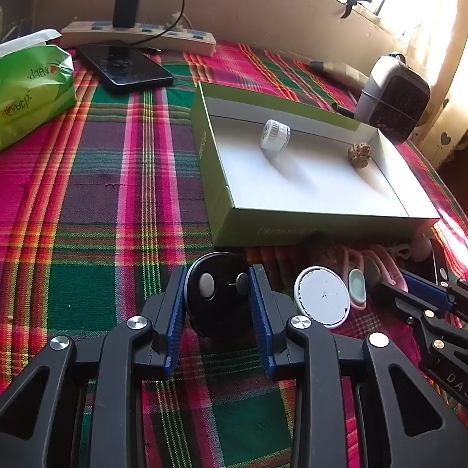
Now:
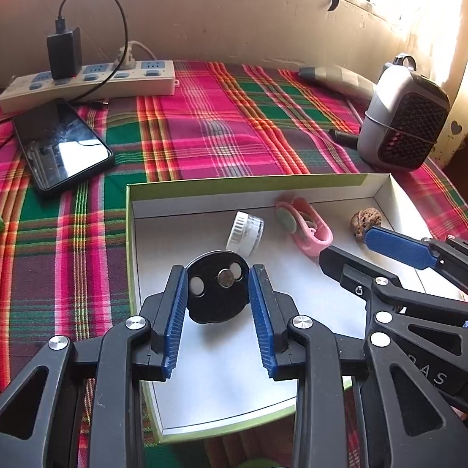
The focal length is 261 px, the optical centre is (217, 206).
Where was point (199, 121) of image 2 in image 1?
[235, 73]
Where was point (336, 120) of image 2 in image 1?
[338, 100]
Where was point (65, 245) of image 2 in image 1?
[135, 119]
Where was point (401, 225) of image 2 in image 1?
[388, 170]
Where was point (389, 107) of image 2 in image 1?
[380, 85]
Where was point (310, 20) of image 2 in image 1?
[325, 23]
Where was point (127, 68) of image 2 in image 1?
[177, 30]
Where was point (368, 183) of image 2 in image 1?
[361, 131]
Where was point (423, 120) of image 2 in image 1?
[407, 99]
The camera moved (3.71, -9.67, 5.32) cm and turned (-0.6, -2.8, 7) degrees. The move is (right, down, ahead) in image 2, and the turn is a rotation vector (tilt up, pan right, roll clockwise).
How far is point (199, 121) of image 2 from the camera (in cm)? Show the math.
Same point in image 1: (235, 73)
Lens distortion: too large to triangulate
Depth ≈ 27.6 cm
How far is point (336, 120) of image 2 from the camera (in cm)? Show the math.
Same point in image 1: (338, 100)
Lens distortion: too large to triangulate
Depth ≈ 35.2 cm
